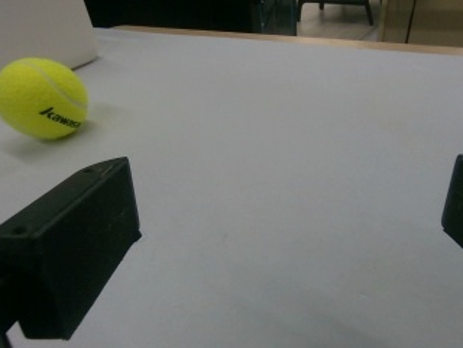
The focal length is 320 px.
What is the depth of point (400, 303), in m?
0.134
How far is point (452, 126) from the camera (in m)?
0.238
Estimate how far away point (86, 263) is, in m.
0.068
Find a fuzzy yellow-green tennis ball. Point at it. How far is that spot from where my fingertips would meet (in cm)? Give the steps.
Where the fingertips would meet: pixel (292, 192), depth ≈ 11.2 cm
Fuzzy yellow-green tennis ball: pixel (41, 99), depth ≈ 24.0 cm
Forward = object depth − fingertip depth = 24.0 − 11.2 = 12.8 cm
Right of the fingertips ≈ -18.2 cm
Down from the fingertips ≈ -6.4 cm
Total distance = √(forward² + right² + down²) = √(12.8² + (-18.2)² + (-6.4)²) = 23.2 cm
